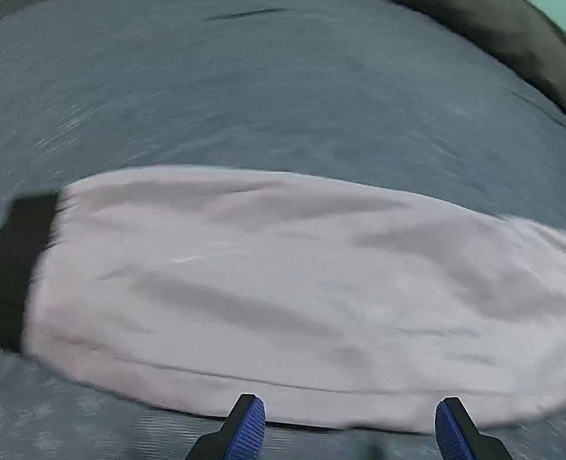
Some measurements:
### For this image, determine the depth of the surface at column 374, row 162. Use centimetres. No need to be exact.
It's about 28 cm away.

### Distance between the surface at column 153, row 239 and the surface at column 374, row 162 please
Use centimetres. No need to be exact.
It comes to 18 cm.

### From where this photo was taken, how far away is the surface at column 153, row 239? Use centimetres. No need to be exact.
18 cm from the camera.

### Looking at this photo, what's the depth of the surface at column 497, row 159? Use centimetres. No need to be exact.
It's roughly 36 cm from the lens.

### Next, the distance between the surface at column 283, row 201 and the surface at column 275, row 423. Use centimetres. No need to be exact.
I get 12 cm.

### Range to the surface at column 275, row 423? Use centimetres. No need to be exact.
That's 15 cm.

### When you look at this picture and think about how far things are from the camera, which would you say is nearer, the surface at column 143, row 241 or the surface at column 106, row 100?
It's the surface at column 143, row 241.

### For this image, determine the depth of the surface at column 283, row 201. Use centimetres. No need to be exact.
Estimated at 21 cm.

